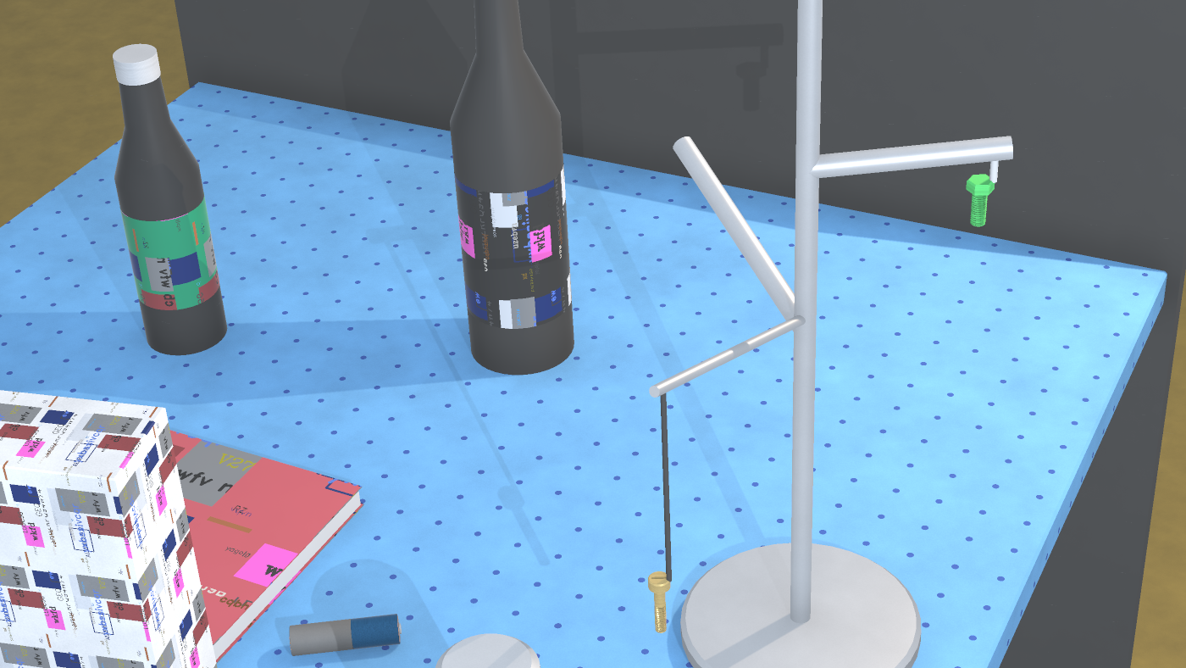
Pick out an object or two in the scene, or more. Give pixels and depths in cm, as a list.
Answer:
- bottle [164,215]: 142.9 cm

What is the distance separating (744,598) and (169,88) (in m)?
2.767

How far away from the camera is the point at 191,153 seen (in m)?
1.439

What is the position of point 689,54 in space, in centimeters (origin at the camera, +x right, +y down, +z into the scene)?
(7.7, -22.3, 161.7)

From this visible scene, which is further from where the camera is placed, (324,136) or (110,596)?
(324,136)

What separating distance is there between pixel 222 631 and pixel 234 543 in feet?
0.272

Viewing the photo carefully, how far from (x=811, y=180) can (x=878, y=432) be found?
381 millimetres

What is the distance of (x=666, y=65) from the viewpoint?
5.354ft

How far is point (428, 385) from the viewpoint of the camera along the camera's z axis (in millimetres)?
1448

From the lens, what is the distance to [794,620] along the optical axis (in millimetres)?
1202

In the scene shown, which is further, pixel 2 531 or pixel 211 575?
pixel 211 575

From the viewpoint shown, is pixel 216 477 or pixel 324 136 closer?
pixel 216 477

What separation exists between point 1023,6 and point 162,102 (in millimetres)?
619

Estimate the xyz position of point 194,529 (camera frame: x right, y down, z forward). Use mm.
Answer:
(-256, 125, 1299)

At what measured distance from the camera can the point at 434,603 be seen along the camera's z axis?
1.252 metres

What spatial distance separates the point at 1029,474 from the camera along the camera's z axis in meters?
1.332

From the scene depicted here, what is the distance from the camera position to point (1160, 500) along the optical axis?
2642 millimetres

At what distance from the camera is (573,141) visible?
5.623 ft
